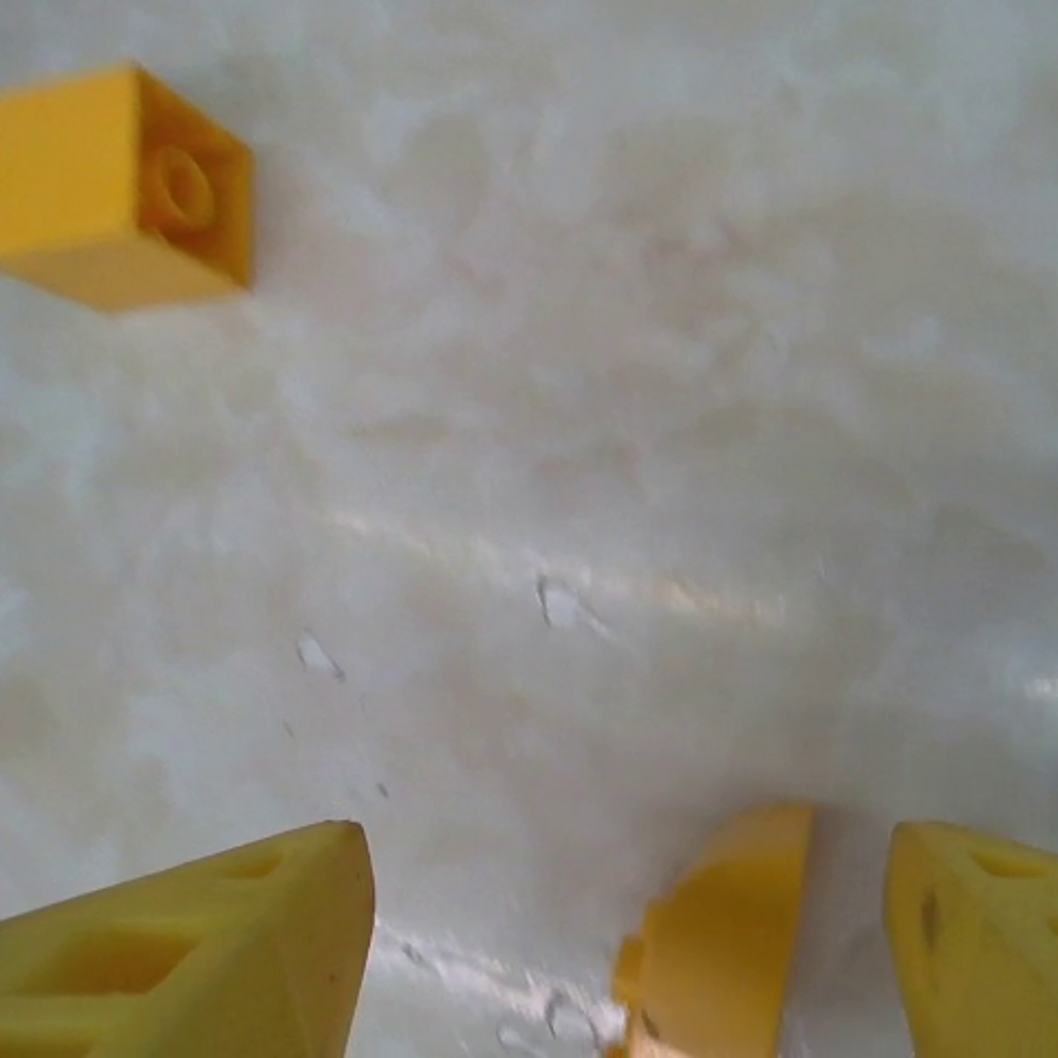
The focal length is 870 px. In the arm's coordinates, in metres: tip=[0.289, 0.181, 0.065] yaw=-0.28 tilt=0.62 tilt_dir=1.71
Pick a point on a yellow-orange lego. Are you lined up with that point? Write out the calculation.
Yellow-orange lego: pixel (106, 192)
Going straight down, the gripper lands at: (720, 780)
Error right in the picture ≈ -0.100 m
Error up in the picture ≈ 0.103 m
Picture right, in the arm's axes = (cos(yaw), sin(yaw)) = (cos(-0.28), sin(-0.28)) = (0.961, -0.276)
Picture up, in the arm's axes = (-sin(yaw), cos(yaw)) = (0.276, 0.961)
Move = error right × picture right + error up × picture up = -0.100 × (0.961, -0.276) + 0.103 × (0.276, 0.961) = (-0.068, 0.127) m
Goal = tip + move = (0.289, 0.181) + (-0.068, 0.127) = (0.221, 0.308) m
Distance to move = √((-0.068)² + 0.127²) = 0.144 m
Lined up (within 0.02 m)? 0.144 ≥ 0.02, so no
